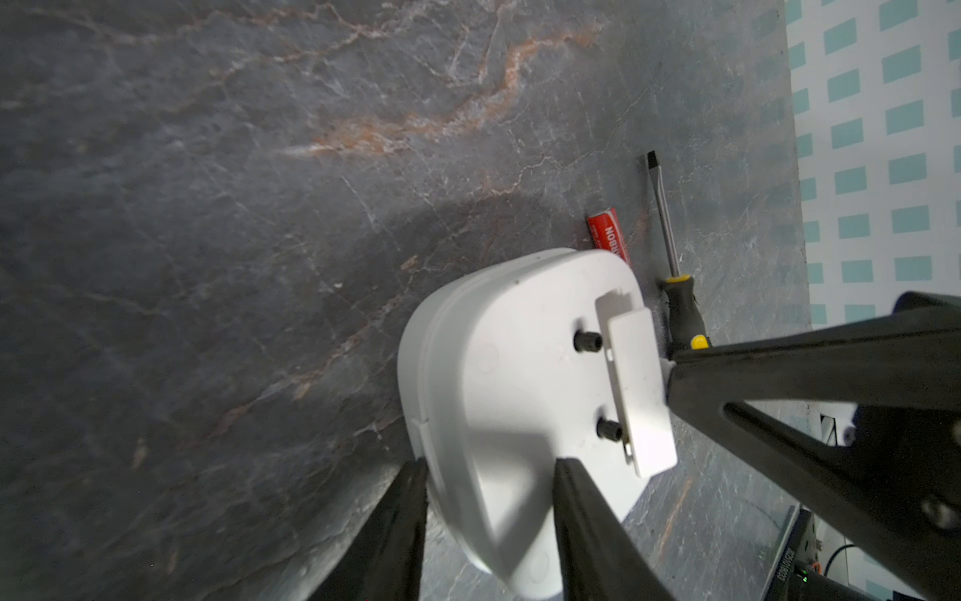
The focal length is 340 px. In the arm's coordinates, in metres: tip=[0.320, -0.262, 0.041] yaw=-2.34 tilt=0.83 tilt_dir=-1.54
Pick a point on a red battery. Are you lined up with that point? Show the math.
Red battery: at (605, 228)
Spot straight below the gripper: (484, 481)
Offset right in the picture ≈ 0.086 m
Offset up in the picture ≈ 0.085 m
Picture right, in the arm's axes = (cos(yaw), sin(yaw)) = (cos(-2.34), sin(-2.34)) = (-0.696, -0.718)
Picture up, in the arm's axes = (-sin(yaw), cos(yaw)) = (0.718, -0.696)
Move = offset right · picture right + offset up · picture up = 0.086 · (-0.696, -0.718) + 0.085 · (0.718, -0.696) = (0.001, -0.121) m
Target = tip + move = (0.320, -0.262) + (0.001, -0.121) = (0.321, -0.383) m
Length of the move = √(0.001² + (-0.121)²) = 0.121 m
Lined up (within 0.02 m)? 0.121 ≥ 0.02, so no
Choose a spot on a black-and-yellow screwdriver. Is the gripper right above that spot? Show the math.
Black-and-yellow screwdriver: at (685, 322)
Spot straight below the gripper: (484, 481)
Offset right in the picture ≈ 0.163 m
Offset up in the picture ≈ 0.042 m
Picture right, in the arm's axes = (cos(yaw), sin(yaw)) = (cos(-2.34), sin(-2.34)) = (-0.696, -0.718)
Picture up, in the arm's axes = (-sin(yaw), cos(yaw)) = (0.718, -0.696)
Move = offset right · picture right + offset up · picture up = 0.163 · (-0.696, -0.718) + 0.042 · (0.718, -0.696) = (-0.083, -0.146) m
Target = tip + move = (0.320, -0.262) + (-0.083, -0.146) = (0.237, -0.408) m
Length of the move = √((-0.083)² + (-0.146)²) = 0.168 m
Lined up (within 0.02 m)? 0.168 ≥ 0.02, so no
